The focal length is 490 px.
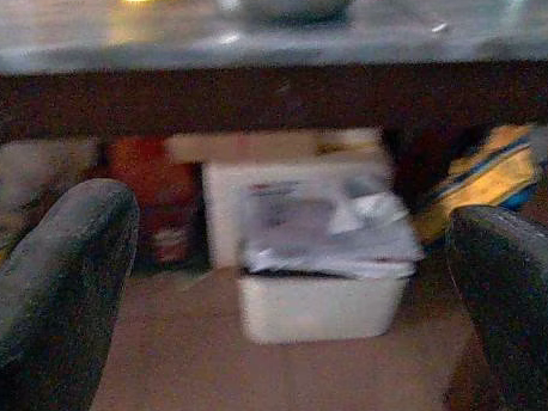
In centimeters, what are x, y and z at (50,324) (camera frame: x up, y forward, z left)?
(-1.5, 6.3, 2.9)

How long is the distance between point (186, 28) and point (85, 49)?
8.1cm

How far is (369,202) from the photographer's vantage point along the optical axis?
894 mm

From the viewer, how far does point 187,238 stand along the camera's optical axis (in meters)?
1.08

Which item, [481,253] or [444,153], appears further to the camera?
[444,153]

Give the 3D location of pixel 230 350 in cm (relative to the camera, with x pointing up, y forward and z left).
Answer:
(-28.8, 96.8, 8.8)

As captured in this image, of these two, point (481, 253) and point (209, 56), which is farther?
point (209, 56)

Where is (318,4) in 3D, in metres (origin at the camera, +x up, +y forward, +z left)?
(0.157, 0.367, -0.035)

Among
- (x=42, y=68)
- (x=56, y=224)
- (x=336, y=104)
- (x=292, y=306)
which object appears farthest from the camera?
(x=292, y=306)

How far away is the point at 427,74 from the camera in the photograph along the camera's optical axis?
387 millimetres

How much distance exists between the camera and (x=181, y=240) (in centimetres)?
108.0

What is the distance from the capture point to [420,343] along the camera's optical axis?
3.251 ft

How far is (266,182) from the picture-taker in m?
0.95

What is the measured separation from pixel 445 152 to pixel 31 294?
0.97 meters

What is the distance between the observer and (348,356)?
964 mm

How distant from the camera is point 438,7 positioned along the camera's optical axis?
44.8 centimetres

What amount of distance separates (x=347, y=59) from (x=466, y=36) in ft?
0.35

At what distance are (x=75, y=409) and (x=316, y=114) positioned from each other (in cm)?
35.3

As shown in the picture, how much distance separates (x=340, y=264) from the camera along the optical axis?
2.733ft

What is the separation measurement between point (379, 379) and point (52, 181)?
30.20 inches

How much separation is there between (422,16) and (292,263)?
0.49m

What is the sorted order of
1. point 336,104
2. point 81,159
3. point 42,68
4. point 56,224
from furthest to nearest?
1. point 81,159
2. point 336,104
3. point 42,68
4. point 56,224
